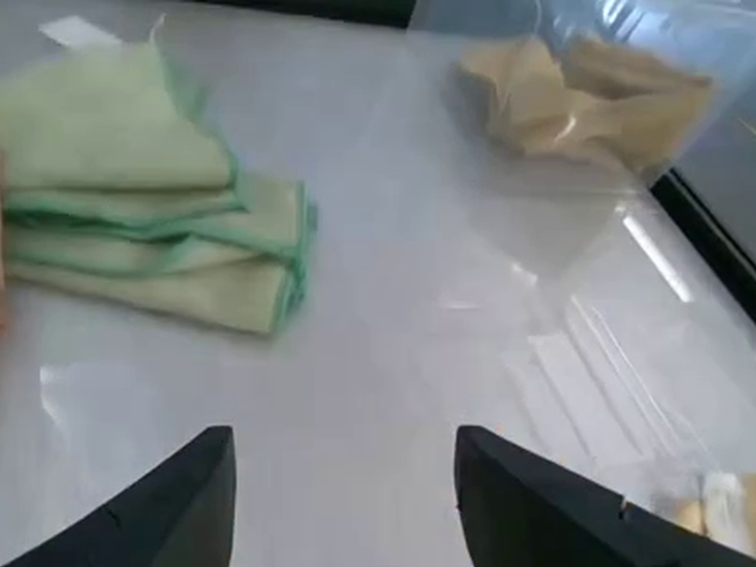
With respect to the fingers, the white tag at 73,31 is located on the left.
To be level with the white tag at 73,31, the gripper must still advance 0.384 m.
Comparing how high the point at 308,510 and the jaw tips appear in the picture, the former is lower.
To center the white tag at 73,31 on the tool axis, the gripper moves 0.166 m to the left and 0.109 m up.
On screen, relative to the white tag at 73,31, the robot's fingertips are lower.
